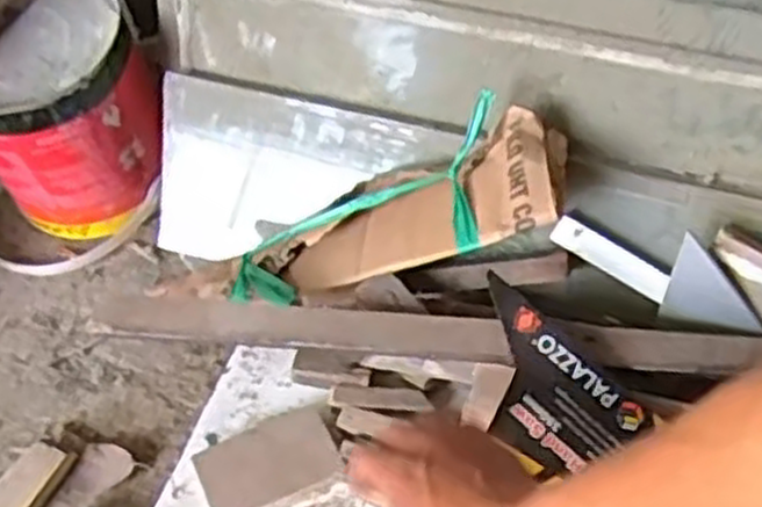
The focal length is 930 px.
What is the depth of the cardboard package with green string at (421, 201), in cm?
68.1
